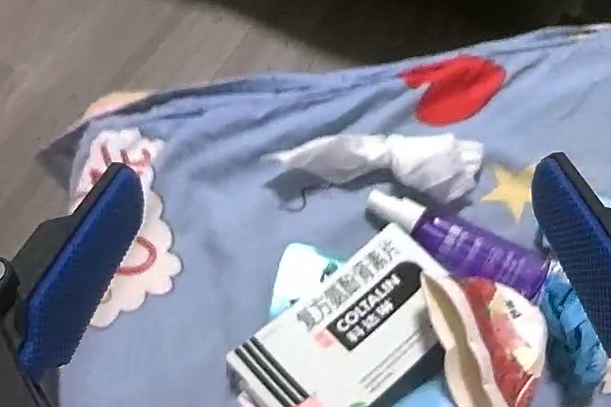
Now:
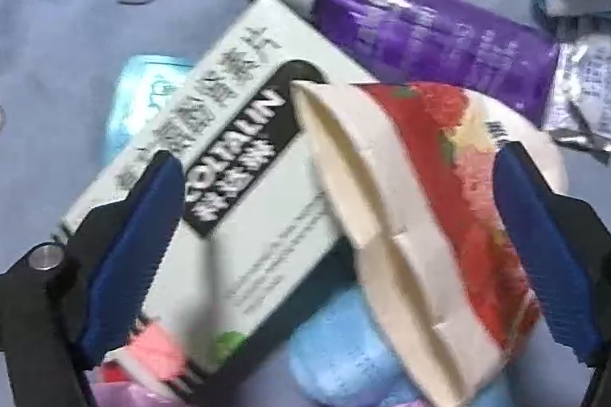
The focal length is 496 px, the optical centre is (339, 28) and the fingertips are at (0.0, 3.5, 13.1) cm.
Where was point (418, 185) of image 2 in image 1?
[475, 324]
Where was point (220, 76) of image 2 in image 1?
[365, 265]
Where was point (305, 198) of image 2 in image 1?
[408, 332]
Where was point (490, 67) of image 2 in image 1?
[509, 271]
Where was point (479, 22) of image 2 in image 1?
[505, 247]
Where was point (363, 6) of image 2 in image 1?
[443, 234]
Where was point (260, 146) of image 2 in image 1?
[386, 304]
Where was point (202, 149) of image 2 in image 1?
[353, 303]
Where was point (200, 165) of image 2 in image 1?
[351, 311]
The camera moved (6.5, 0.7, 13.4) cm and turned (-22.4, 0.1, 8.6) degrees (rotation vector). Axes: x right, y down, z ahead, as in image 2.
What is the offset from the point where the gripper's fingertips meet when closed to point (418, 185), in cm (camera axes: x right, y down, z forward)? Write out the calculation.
In image 1: (475, 324)
Lens distortion: too large to triangulate
Depth by eye ≈ 12.0 cm
Right of the camera ≈ 2.0 cm
Down from the camera ≈ 4.0 cm
From the fingertips = (right, down, depth) - fingertips = (2.0, 4.0, 12.0) - (0.0, 3.5, 13.1) = (2.0, 0.5, -1.1) cm
Would the fingertips close on that exact spot? maybe
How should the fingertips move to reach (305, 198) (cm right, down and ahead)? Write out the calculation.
In image 1: (408, 332)
Lens distortion: too large to triangulate
Depth by eye ≈ 14.2 cm
Right of the camera ≈ -1.0 cm
Down from the camera ≈ 5.1 cm
From the fingertips = (right, down, depth) - fingertips = (-1.0, 5.1, 14.2) - (0.0, 3.5, 13.1) = (-1.0, 1.6, 1.1) cm
Would the fingertips close on that exact spot? no
